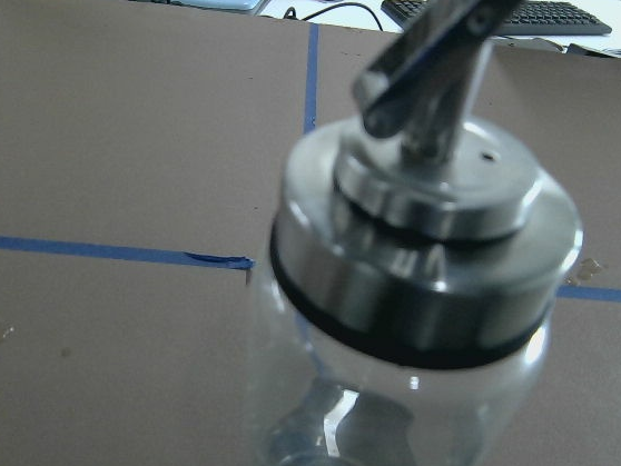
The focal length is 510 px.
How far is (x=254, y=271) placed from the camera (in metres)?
0.30

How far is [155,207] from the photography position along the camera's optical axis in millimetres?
329

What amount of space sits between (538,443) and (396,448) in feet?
0.34

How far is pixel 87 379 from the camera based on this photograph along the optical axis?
0.23m

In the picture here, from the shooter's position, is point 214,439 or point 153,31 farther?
point 153,31

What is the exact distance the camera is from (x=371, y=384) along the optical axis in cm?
14.7

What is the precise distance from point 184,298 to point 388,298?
0.21 meters

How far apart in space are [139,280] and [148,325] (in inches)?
1.24

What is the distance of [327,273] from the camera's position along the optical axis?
8.0 cm

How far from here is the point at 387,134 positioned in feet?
0.26

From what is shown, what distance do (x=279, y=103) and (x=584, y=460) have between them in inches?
13.50

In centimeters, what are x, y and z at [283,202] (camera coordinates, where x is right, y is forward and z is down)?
(-0.5, 8.6, -0.5)

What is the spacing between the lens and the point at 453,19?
0.07 m

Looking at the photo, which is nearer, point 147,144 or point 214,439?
point 214,439

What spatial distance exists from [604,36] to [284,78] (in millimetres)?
823

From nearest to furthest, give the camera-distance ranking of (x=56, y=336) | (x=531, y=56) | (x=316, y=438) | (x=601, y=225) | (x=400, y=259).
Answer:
1. (x=400, y=259)
2. (x=316, y=438)
3. (x=56, y=336)
4. (x=601, y=225)
5. (x=531, y=56)

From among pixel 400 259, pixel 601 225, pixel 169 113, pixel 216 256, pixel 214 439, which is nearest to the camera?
pixel 400 259

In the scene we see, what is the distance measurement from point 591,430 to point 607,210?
200 mm

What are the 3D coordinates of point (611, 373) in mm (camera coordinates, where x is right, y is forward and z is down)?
(160, 273, 75)

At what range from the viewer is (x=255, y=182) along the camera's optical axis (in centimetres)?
36.1

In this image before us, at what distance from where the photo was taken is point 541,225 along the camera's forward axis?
88mm

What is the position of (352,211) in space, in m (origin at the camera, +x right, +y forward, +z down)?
(0.007, 0.082, -0.003)

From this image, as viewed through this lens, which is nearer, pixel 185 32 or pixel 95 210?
pixel 95 210
